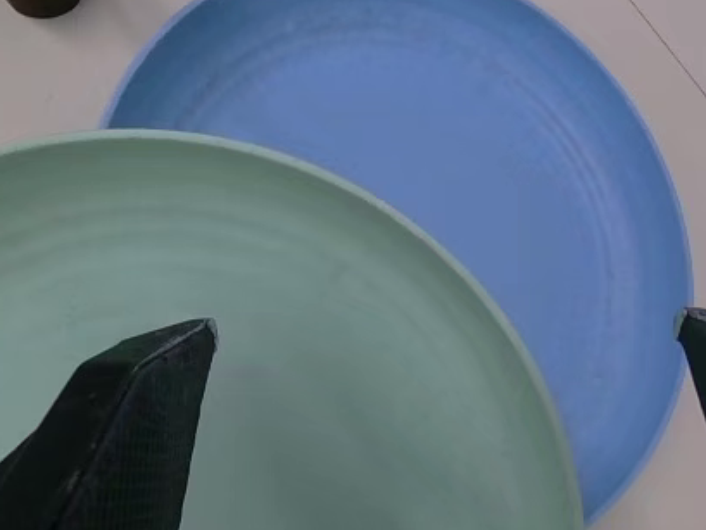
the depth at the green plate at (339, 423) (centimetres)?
It's 17.4 centimetres away.

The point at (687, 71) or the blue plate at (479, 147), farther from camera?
It would be the point at (687, 71).

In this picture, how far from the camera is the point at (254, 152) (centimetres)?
Close to 15.2 centimetres.

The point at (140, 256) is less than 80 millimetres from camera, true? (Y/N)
N

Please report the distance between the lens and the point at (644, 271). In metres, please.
I'd estimate 0.235 metres.

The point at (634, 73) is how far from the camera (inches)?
That's 11.0 inches.

